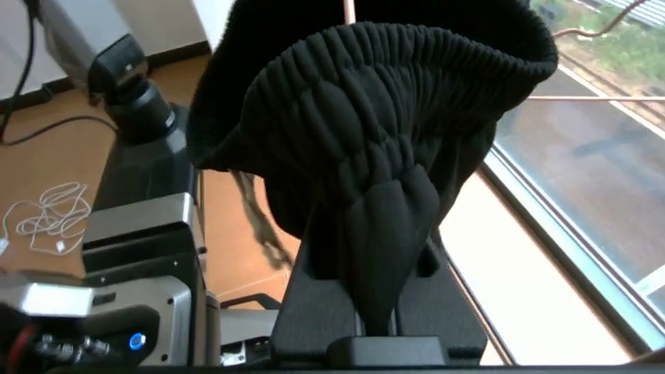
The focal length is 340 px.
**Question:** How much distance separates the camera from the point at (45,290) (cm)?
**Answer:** I'd estimate 37 cm.

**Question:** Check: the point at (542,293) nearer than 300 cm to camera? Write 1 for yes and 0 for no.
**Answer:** 1

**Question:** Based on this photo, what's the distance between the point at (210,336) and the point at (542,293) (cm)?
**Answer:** Roughly 119 cm.

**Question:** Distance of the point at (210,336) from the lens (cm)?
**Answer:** 47 cm or so.

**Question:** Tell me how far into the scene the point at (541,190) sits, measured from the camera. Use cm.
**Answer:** Approximately 136 cm.

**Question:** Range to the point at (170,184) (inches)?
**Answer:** 19 in from the camera.

